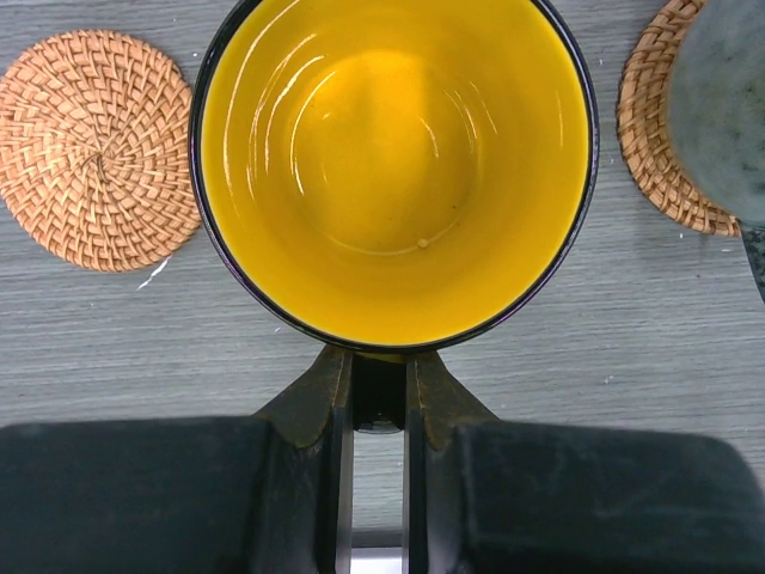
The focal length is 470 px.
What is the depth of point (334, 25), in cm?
11.0
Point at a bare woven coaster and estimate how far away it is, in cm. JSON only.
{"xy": [101, 150], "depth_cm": 19.6}
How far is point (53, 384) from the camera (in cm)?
22.5
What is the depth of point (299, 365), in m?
0.220
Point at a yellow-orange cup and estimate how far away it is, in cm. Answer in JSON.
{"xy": [395, 168], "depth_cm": 14.3}
